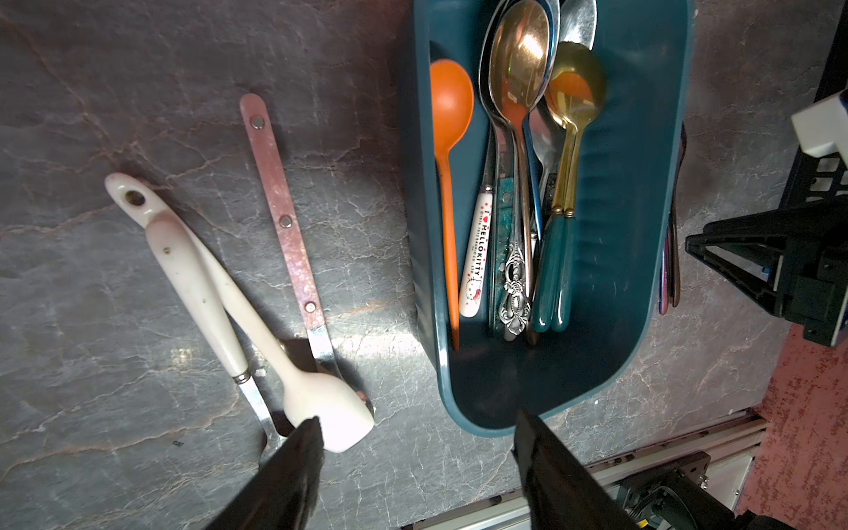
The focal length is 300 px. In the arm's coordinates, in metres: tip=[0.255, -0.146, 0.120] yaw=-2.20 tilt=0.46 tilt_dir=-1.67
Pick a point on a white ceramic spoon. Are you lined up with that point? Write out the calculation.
White ceramic spoon: at (316, 394)
Spot straight below the gripper: (354, 308)
Error right in the picture ≈ -0.028 m
Error up in the picture ≈ -0.036 m
Picture right, in the arm's axes = (cos(yaw), sin(yaw)) = (cos(-2.20), sin(-2.20)) = (-0.589, -0.808)
Picture up, in the arm's axes = (-sin(yaw), cos(yaw)) = (0.808, -0.589)
Move = error right × picture right + error up × picture up = -0.028 × (-0.589, -0.808) + (-0.036) × (0.808, -0.589) = (-0.013, 0.044) m
Target = tip + move = (0.255, -0.146) + (-0.013, 0.044) = (0.242, -0.102) m
Distance to move = √((-0.013)² + 0.044²) = 0.046 m
Lined up (within 0.02 m)? 0.046 ≥ 0.02, so no
